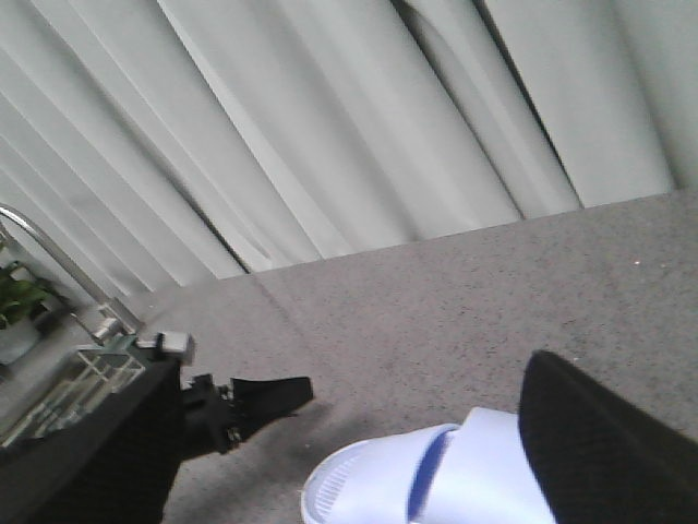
The point at (24, 479) and the point at (104, 326): which of them is farther from the lens? Answer in a sentence. Answer: Depth comparison of the point at (24, 479) and the point at (104, 326): the farther is the point at (104, 326).
How much distance separates the camera from the point at (76, 198) in cm? Answer in a sentence. Answer: The point at (76, 198) lies at roughly 117 cm from the camera.
Next: the point at (153, 456) or the point at (674, 235), which is closer to the camera? Answer in a sentence. Answer: When the point at (153, 456) and the point at (674, 235) are compared by distance to the camera, the closer is the point at (153, 456).
Tell me how far into the scene the point at (359, 32) sits, measured from the camera. Use cm. Tell me briefly. Answer: The point at (359, 32) is at a depth of 60 cm.
